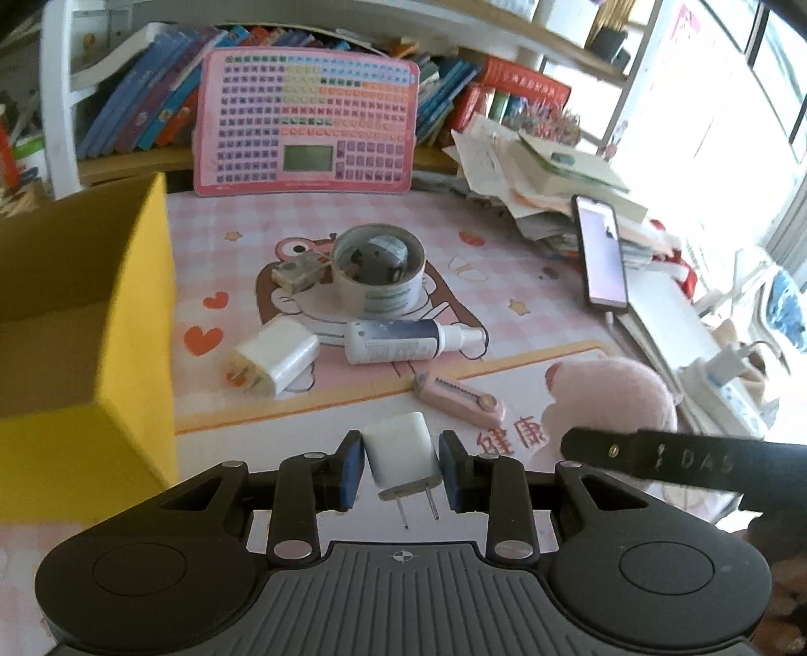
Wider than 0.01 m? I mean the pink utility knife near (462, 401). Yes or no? Yes.
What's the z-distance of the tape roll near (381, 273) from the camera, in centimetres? 31.2 cm.
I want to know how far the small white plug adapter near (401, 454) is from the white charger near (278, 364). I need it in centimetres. 14.3 cm.
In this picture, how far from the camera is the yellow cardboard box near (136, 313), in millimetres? 163 mm.
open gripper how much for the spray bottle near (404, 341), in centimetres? 3.2 cm.
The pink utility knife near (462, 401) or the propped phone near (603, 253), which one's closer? The pink utility knife.
